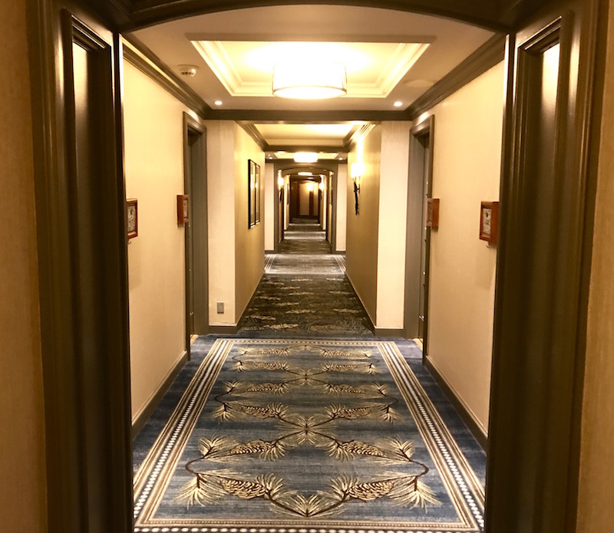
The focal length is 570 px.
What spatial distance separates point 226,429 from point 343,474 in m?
0.99

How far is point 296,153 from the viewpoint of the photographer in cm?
1181

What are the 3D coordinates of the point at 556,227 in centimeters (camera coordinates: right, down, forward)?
(75, -12, 170)

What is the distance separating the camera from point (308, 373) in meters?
5.15

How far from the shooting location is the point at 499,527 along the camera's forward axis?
2.10 m

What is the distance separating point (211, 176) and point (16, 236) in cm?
499

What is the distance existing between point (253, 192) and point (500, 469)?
21.8ft

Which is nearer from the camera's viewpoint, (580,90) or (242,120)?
(580,90)

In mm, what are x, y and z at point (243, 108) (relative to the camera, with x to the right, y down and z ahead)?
(-682, -1702, 6094)

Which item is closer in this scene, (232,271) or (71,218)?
(71,218)

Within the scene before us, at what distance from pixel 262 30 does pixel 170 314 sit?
2547 mm

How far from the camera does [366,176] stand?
794cm

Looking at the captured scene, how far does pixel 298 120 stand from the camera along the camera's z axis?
6.28 metres

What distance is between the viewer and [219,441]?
3.70 m

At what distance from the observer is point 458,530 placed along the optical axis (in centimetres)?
275

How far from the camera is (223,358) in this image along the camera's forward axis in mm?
5594

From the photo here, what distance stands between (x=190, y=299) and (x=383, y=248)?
224cm

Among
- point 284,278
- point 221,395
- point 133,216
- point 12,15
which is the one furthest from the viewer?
point 284,278

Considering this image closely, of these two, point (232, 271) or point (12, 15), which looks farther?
point (232, 271)

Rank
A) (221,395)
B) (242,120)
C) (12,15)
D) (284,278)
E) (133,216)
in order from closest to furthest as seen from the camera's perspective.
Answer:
(12,15) → (133,216) → (221,395) → (242,120) → (284,278)

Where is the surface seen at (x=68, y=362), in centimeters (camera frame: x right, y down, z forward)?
(-70, 28, 167)

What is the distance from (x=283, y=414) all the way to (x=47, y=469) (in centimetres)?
264

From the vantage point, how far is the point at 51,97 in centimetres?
154
